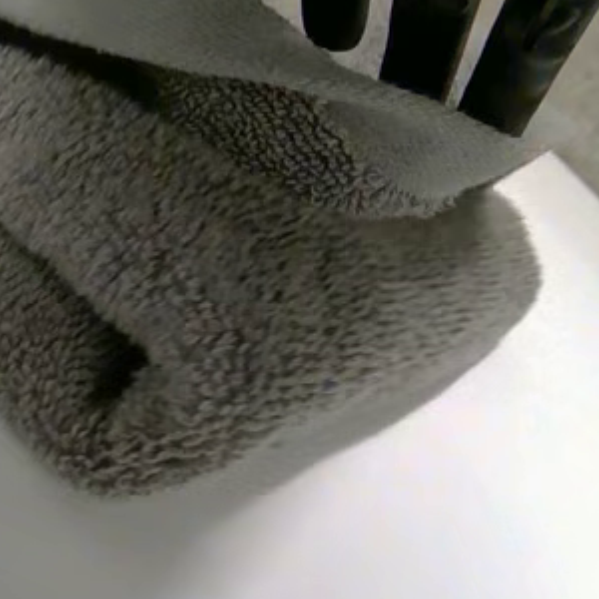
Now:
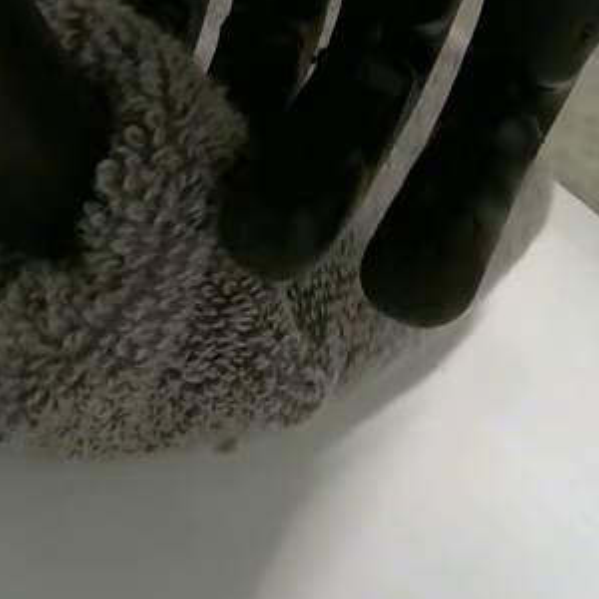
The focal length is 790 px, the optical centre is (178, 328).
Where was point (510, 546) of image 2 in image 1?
[479, 573]
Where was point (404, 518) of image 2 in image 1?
[388, 545]
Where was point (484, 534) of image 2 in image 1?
[457, 562]
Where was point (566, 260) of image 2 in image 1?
[586, 283]
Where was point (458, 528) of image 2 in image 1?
[435, 556]
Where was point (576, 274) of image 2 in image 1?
[593, 298]
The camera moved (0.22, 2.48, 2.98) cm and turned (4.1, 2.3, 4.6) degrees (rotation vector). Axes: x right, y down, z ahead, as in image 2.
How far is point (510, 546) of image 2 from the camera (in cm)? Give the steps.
Same point in image 1: (479, 573)
Lens distortion: small
Without the rotation = (479, 573) rotated by (-4.1, -2.3, -4.6) degrees = (471, 608)
Shift in y = 608 - 546 = 62 px
Pixels from centre = 608 - 328 = 280 px
Depth = (focal length * move down - pixels from centre * move ahead) / shift = (790 * 2.48 - 280 * 2.98) / 62 = (1959.2 - 834.4) / 62 = 1124.8 / 62 = 18.1 cm
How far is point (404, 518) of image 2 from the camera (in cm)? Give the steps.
Same point in image 1: (388, 545)
Lens distortion: small
Without the rotation = (388, 545) rotated by (-4.1, -2.3, -4.6) degrees = (378, 588)
Shift in y = 588 - 518 = 70 px
Pixels from centre = 588 - 328 = 260 px
Depth = (focal length * move down - pixels from centre * move ahead) / shift = (790 * 2.48 - 260 * 2.98) / 70 = (1959.2 - 774.8) / 70 = 1184.4 / 70 = 16.9 cm
